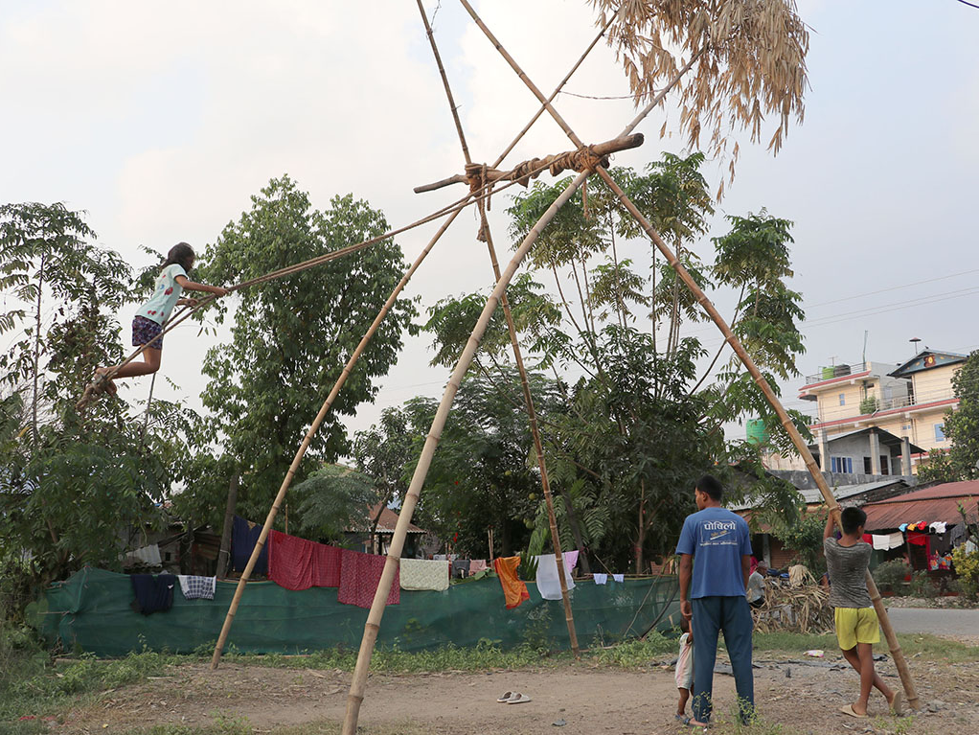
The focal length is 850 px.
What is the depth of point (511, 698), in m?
6.863
